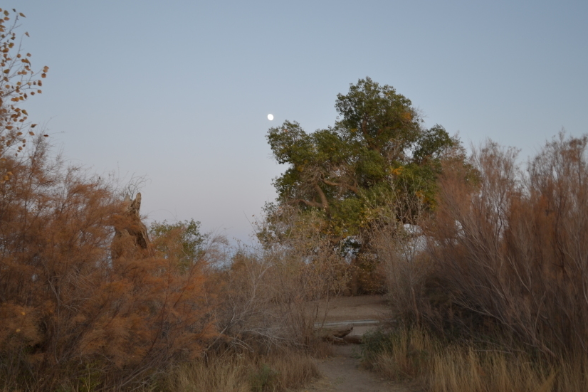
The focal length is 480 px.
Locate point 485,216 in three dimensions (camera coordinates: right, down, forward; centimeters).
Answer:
(297, 32, 757)

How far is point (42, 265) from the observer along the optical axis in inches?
221

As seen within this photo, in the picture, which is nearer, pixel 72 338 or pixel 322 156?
pixel 72 338

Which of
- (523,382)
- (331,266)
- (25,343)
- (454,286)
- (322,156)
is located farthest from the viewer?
(322,156)

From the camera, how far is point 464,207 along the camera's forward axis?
769cm

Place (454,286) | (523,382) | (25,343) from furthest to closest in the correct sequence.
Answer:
(454,286), (523,382), (25,343)

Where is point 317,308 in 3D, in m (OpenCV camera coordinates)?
(0.54, 2.53, 10.89)

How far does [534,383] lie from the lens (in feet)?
21.4

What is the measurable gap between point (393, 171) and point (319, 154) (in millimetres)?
3061

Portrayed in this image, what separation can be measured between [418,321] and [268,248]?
3.53m

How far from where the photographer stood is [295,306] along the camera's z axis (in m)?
10.2

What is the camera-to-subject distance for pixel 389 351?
956cm

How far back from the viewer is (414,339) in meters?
9.03

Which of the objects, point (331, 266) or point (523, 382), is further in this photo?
point (331, 266)

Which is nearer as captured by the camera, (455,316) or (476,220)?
(476,220)

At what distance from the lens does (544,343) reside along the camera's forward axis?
7281 mm

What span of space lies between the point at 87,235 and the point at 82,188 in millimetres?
681

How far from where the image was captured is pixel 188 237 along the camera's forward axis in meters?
11.3

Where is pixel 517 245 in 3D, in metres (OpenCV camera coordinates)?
(3.28, 0.73, 7.17)

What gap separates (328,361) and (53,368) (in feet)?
20.1

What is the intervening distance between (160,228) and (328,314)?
6167 millimetres

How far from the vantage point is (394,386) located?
27.2 feet

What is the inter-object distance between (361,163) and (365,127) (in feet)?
7.27
